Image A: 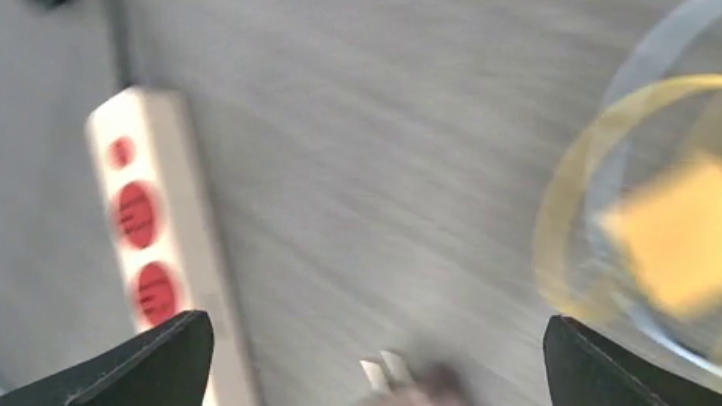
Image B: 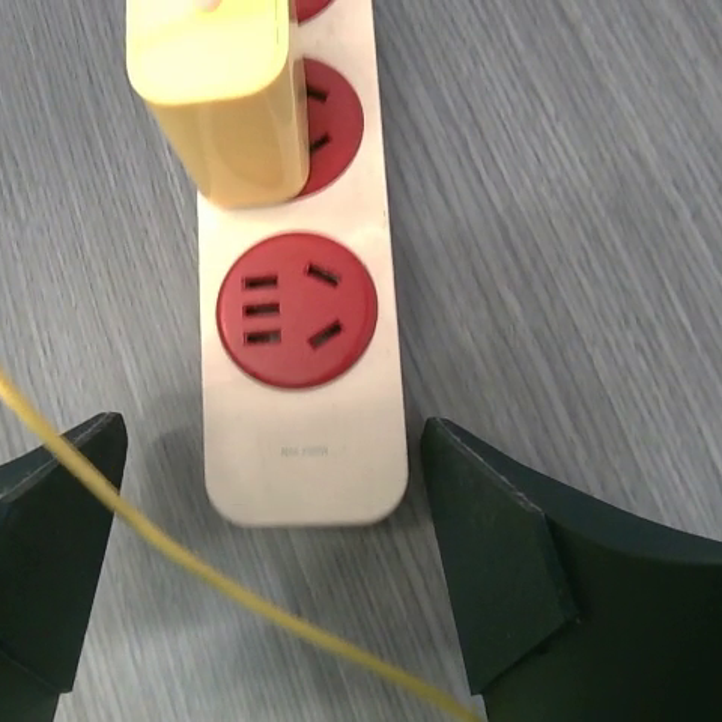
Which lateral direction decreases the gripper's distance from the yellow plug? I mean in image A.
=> right
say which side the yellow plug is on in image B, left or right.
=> left
